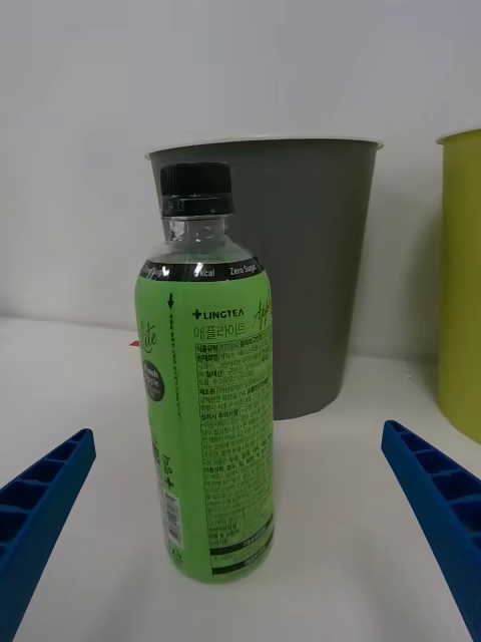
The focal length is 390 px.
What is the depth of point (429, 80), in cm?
37.2
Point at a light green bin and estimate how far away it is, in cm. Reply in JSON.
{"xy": [462, 282], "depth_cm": 29.0}
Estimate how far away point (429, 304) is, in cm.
44.2
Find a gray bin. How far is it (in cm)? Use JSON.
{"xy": [312, 272], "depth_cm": 30.7}
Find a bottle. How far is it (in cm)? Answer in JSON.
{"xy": [205, 401], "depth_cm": 16.9}
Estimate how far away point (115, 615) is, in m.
0.193
